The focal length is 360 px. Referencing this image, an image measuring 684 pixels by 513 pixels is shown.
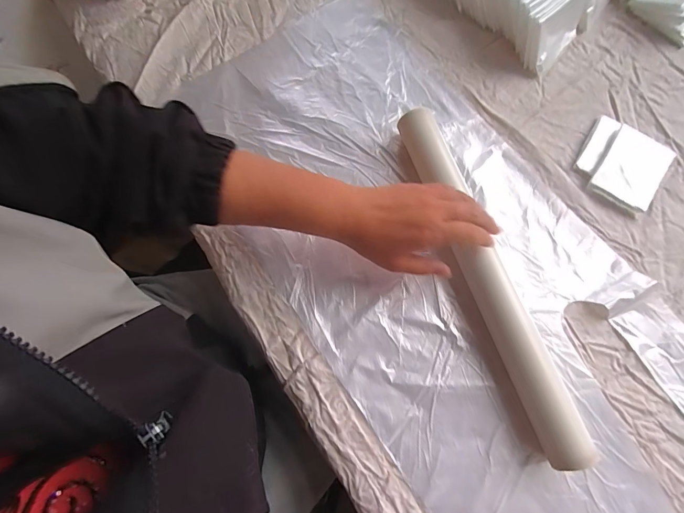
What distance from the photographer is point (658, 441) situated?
332 mm

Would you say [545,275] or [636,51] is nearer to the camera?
[545,275]

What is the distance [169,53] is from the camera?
0.441 metres

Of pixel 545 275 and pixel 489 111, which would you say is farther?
pixel 489 111

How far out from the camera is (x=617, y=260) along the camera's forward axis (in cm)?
37.6

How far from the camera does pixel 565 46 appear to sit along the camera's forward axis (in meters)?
0.454

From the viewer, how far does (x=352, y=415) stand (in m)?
0.337

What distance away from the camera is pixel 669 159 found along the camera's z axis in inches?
15.88

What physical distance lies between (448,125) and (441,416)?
0.315 m

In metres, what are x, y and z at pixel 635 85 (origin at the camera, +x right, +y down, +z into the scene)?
(0.358, -0.208, 0.443)

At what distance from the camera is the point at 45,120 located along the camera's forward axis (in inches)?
8.04

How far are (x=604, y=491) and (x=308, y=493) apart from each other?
0.302 m

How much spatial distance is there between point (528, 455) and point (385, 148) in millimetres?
337

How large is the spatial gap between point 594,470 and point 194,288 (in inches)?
18.63

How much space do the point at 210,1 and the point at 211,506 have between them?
0.537 metres

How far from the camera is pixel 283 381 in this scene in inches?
13.96

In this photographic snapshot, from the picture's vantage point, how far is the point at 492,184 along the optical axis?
1.326 ft

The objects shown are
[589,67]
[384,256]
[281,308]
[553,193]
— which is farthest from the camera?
[589,67]

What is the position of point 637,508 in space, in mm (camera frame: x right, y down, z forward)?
(256, 219, 315)

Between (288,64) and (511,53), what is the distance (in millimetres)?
279

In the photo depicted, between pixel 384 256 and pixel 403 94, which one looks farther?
pixel 403 94

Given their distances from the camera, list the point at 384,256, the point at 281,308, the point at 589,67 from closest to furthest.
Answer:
1. the point at 384,256
2. the point at 281,308
3. the point at 589,67

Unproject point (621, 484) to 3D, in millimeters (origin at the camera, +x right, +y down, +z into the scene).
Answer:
(247, 201, 320)
